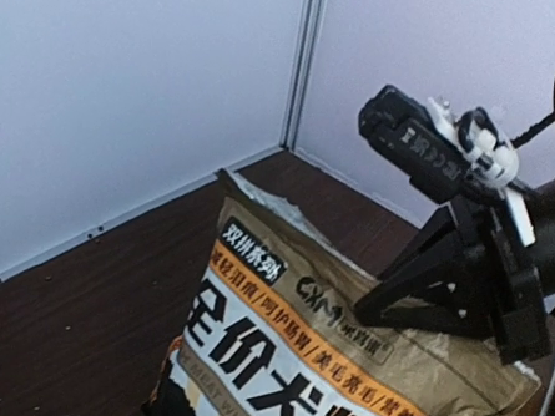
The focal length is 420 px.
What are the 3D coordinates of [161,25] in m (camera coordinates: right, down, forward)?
(-0.171, -0.279, 0.579)

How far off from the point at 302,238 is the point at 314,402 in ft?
0.340

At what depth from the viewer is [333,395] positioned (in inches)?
9.24

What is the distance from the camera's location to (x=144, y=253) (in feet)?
2.045

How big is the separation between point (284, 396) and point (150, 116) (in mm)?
530

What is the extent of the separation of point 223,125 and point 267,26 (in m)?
0.213

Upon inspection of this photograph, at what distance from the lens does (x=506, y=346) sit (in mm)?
183

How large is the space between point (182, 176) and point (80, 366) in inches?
16.88

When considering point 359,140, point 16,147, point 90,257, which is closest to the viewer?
point 16,147

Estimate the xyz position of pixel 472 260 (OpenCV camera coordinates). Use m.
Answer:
(0.095, 0.025, 0.188)

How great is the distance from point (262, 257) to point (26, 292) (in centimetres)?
42.7

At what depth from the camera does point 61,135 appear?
0.537 m

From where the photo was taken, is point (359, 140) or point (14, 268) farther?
point (359, 140)

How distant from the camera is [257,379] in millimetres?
263

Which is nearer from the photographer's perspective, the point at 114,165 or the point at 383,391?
the point at 383,391

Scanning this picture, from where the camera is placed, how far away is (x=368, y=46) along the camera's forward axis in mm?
786

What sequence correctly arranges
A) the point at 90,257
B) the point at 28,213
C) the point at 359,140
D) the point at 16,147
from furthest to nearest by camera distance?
1. the point at 359,140
2. the point at 90,257
3. the point at 28,213
4. the point at 16,147

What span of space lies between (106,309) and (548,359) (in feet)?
2.292

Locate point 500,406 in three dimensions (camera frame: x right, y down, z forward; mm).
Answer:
(127, 108, 194)

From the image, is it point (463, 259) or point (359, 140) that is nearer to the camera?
point (463, 259)

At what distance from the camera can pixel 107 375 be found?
0.446 meters

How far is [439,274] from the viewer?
202mm

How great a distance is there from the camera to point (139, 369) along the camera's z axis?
1.523 ft
